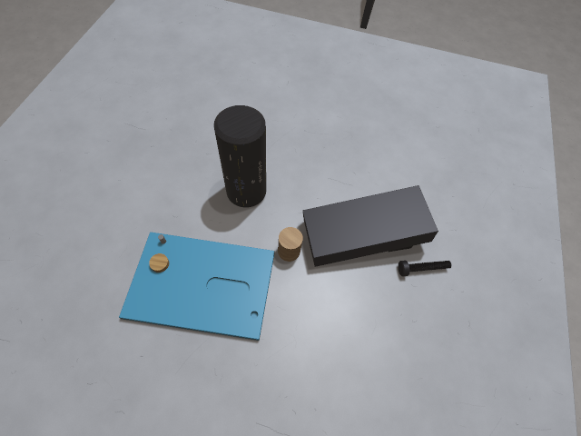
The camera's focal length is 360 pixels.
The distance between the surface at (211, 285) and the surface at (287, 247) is 0.098 metres.
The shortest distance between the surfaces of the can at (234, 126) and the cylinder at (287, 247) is 0.062 metres.
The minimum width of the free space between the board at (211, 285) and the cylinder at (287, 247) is 0.004 metres.
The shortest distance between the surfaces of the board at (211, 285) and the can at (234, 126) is 0.055 metres.
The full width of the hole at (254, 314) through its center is 0.008 metres.
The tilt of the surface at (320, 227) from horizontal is 9 deg.
